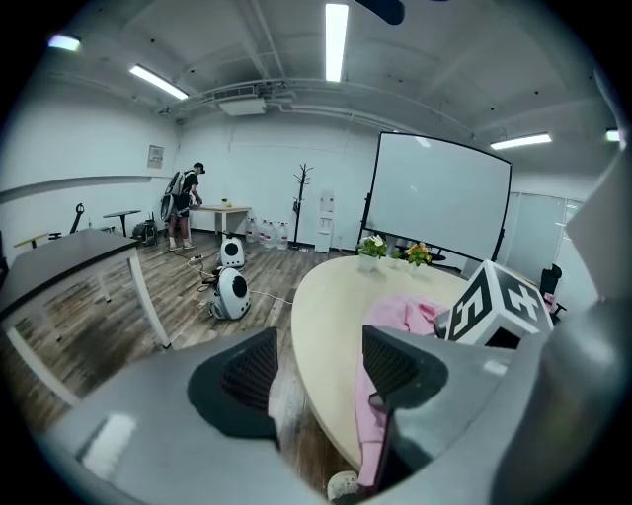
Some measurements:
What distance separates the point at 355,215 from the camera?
Approximately 3.01 m
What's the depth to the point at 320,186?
Approximately 2.87 m
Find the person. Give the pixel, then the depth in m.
182,203, 1.88 m
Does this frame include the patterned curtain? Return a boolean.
False
